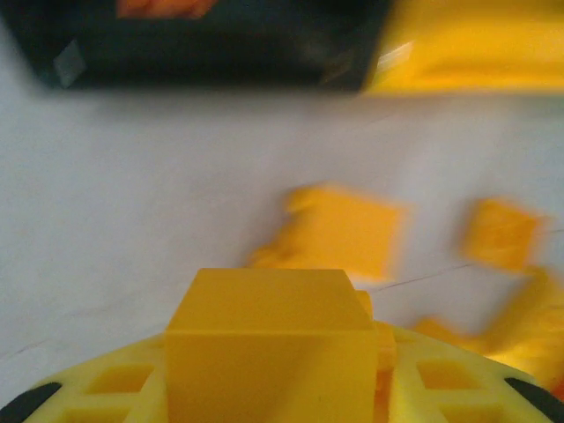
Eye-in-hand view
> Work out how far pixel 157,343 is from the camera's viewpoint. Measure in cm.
7.8 centimeters
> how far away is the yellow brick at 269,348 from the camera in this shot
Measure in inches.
2.1 inches
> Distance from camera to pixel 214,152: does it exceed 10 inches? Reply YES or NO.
NO
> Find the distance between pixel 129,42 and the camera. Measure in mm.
108 millimeters
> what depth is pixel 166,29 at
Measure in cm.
10.7 centimeters
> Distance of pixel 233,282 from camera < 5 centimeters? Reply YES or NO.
NO
